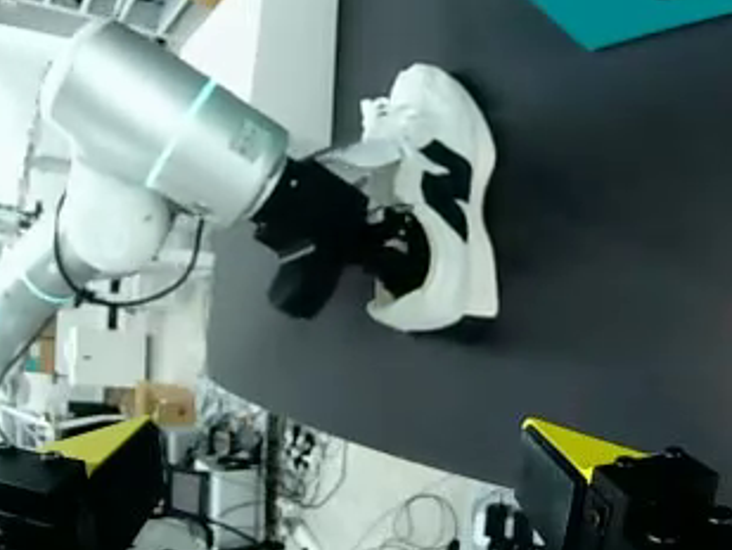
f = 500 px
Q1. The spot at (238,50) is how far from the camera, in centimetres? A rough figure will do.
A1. 68 cm

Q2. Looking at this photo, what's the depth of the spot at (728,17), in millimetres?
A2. 296 mm

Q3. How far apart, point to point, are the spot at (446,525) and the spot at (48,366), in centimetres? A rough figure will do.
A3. 375 cm

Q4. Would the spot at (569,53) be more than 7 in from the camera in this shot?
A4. yes

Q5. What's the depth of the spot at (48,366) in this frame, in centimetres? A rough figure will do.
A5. 367 cm

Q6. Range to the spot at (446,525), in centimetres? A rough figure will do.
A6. 140 cm

